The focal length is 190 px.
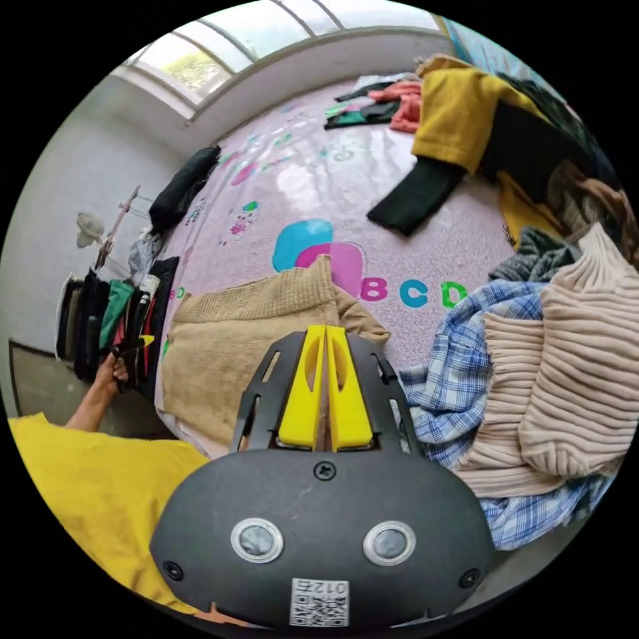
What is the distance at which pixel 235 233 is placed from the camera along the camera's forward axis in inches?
22.43

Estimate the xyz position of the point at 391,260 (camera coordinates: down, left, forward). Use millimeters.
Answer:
(-131, -142, 341)

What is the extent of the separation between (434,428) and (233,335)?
422mm

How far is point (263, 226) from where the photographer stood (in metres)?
0.52

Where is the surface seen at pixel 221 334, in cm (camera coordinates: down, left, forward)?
(1.9, 23.6, 41.1)

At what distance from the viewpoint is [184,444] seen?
411 mm

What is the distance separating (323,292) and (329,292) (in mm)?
10

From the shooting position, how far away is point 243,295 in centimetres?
46.8

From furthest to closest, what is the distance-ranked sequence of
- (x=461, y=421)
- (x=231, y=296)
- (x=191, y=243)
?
(x=191, y=243), (x=231, y=296), (x=461, y=421)

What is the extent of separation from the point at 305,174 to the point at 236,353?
1.964 ft

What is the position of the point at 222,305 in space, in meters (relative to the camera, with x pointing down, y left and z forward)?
(-0.062, 0.282, 0.494)

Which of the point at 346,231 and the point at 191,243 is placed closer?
the point at 346,231

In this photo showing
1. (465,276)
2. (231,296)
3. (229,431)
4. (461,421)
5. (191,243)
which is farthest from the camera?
(191,243)

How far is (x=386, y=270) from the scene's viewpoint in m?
0.34

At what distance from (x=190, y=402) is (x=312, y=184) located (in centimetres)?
74.4

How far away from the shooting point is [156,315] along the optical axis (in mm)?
676

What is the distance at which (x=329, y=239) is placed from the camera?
1.338 feet

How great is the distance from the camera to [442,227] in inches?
12.09

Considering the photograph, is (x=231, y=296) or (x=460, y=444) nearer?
(x=460, y=444)

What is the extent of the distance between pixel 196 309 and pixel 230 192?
613 mm

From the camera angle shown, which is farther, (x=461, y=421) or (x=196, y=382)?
(x=196, y=382)

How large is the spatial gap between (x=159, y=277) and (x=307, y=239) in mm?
845

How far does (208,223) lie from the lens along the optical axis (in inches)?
27.33
